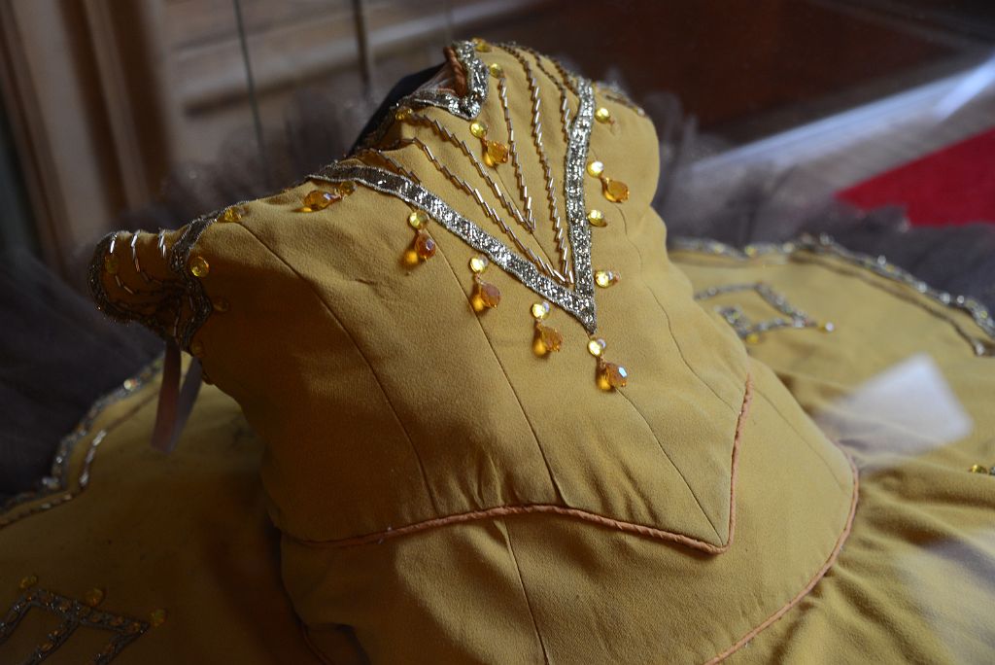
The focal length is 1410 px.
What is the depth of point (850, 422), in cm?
120.1
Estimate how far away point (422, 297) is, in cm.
94.6
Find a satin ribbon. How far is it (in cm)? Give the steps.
Location: (174, 400)
Edges: (164, 452), (179, 347)
Size in the image = sqrt((179 - 164)**2 + (452 - 347)**2) = 106 px
Real size ~ 8.0 cm
Distance = focal length * real size / size in the image = 1410 * 8.0 / 106 = 106.4 cm
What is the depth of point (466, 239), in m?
0.97
